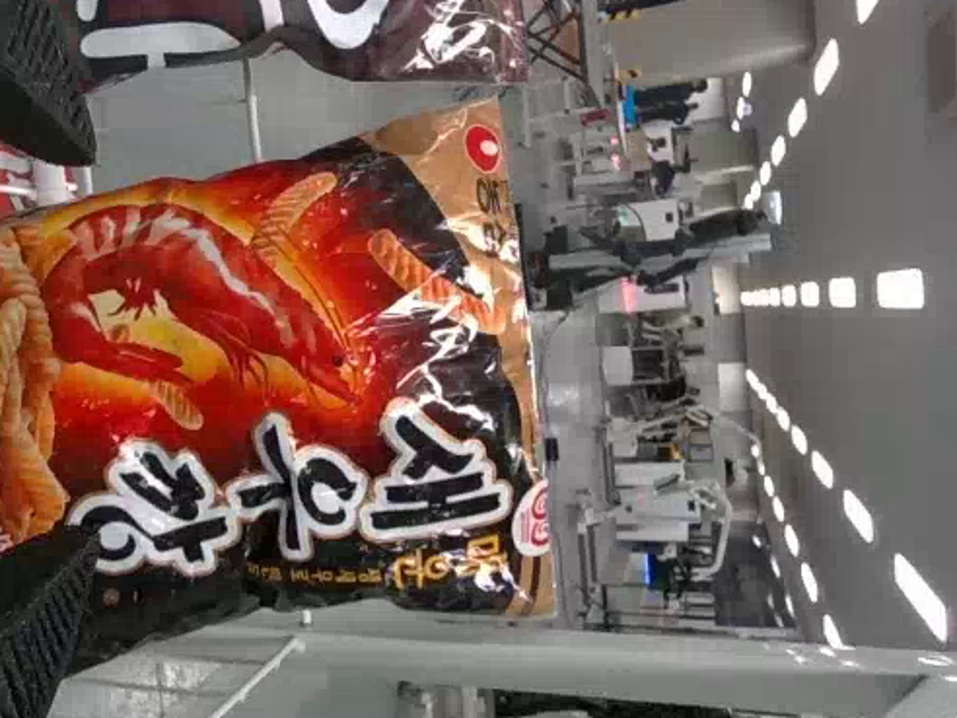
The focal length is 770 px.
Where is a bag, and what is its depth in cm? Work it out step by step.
Position in the image: (257, 374)
Endpoints: (185, 181), (232, 614)
Apparent span = sqrt((232 - 185)^2 + (614 - 181)^2) = 436 px
Real span: about 13.8 cm
Distance from the camera = focal length * real span / apparent span = 770 * 13.8 / 436 = 24.4 cm
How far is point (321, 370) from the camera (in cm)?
22.3
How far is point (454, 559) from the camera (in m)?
0.238
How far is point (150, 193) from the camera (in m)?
0.233
